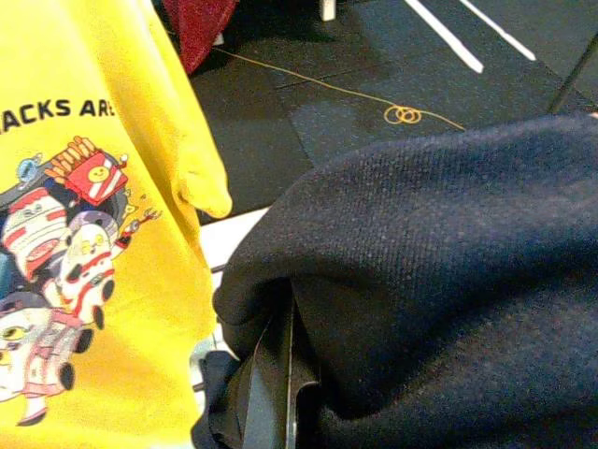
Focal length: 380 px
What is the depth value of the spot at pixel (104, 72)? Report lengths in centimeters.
28
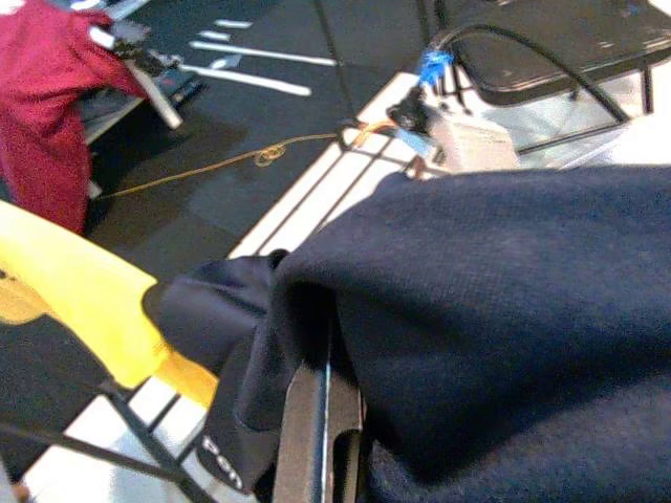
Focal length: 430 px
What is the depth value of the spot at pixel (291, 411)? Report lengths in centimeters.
7
